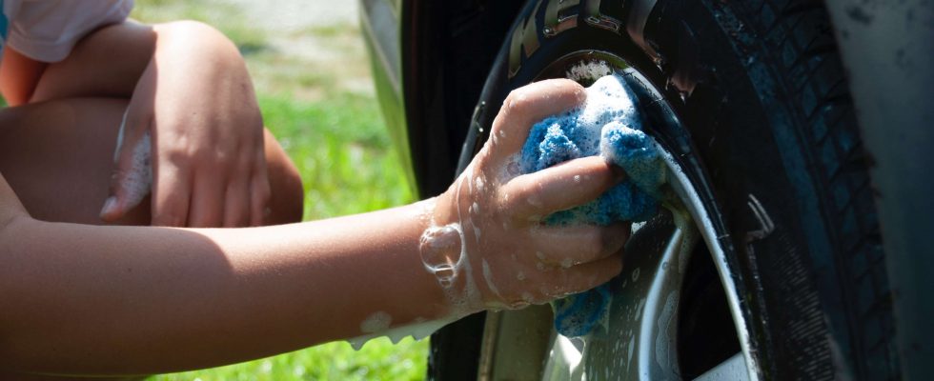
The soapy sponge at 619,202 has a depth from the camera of 72.4 cm.
